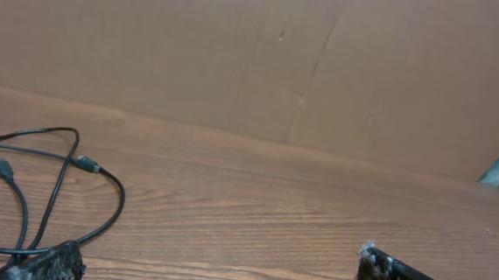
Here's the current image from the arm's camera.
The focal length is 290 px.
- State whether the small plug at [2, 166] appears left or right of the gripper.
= left
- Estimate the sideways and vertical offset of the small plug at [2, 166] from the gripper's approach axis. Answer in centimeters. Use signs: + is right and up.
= [-26.4, -8.4]
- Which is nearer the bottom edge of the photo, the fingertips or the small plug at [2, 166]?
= the fingertips
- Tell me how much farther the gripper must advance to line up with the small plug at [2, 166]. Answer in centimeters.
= 22.5
